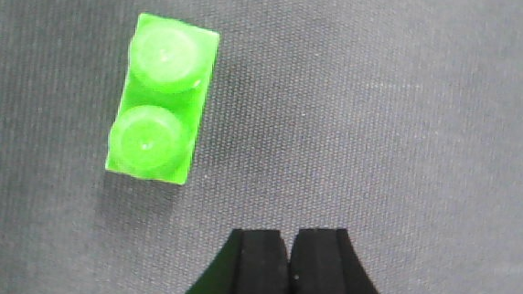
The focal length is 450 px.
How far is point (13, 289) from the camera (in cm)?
21.1
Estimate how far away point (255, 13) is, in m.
0.22
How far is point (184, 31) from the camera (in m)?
0.17
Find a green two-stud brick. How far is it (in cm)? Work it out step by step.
Position in the image: (164, 110)
Edges: (143, 178), (180, 21)
Size in the image = √((180 − 143)² + (178 − 21)²) = 161 px
Real size ≈ 6.1 cm
Depth = focal length × real size / size in the image = 450 × 6.1 / 161 = 17.0 cm
